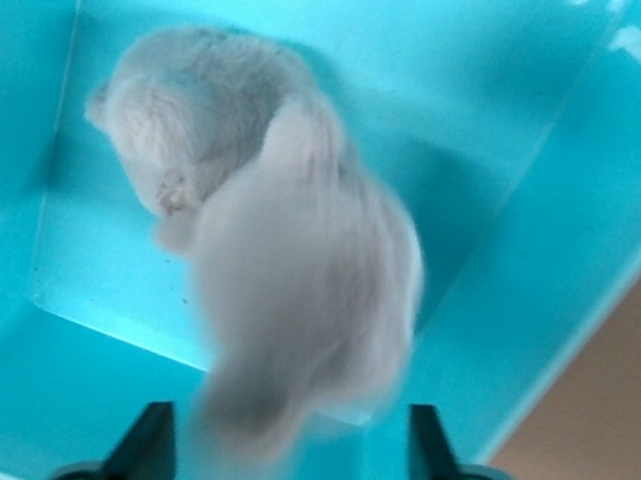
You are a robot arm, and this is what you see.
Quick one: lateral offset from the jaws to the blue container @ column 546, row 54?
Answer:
10.7 cm right
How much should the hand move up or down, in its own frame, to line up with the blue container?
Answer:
13.4 cm up
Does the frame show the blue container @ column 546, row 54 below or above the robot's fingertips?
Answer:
above
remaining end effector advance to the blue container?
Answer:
9.5 cm
